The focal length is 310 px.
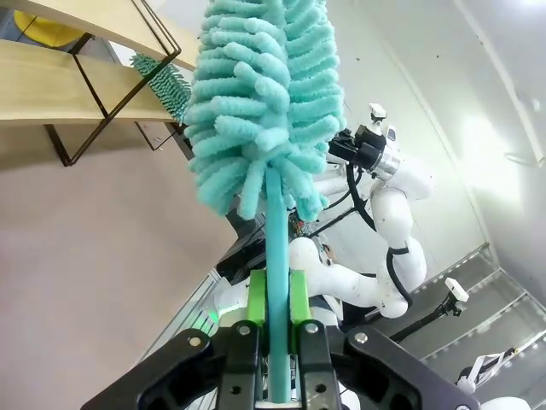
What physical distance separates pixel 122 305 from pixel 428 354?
3077 mm

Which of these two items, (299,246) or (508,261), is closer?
(299,246)

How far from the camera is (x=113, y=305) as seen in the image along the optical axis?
0.517 metres

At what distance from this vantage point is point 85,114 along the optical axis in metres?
0.480

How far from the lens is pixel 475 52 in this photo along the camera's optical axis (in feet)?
5.365

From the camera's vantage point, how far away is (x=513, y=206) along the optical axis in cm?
231.0

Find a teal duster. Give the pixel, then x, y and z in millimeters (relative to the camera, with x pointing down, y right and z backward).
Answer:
[264, 94], at (-43, -3, -109)

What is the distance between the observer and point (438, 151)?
3295 mm

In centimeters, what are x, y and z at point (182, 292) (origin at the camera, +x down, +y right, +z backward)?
(20.4, -22.6, -72.7)

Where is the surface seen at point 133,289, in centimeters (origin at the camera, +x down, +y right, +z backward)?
(16.5, -29.4, -58.7)

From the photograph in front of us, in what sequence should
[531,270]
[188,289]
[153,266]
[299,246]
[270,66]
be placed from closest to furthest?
1. [270,66]
2. [153,266]
3. [188,289]
4. [299,246]
5. [531,270]

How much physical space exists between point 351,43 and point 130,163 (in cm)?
318.3

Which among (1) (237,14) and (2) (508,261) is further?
(2) (508,261)

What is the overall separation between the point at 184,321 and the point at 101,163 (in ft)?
1.680

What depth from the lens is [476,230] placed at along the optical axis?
11.397 feet

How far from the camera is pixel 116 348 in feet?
1.518

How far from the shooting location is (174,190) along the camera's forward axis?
955 millimetres

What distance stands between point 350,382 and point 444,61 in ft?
9.208
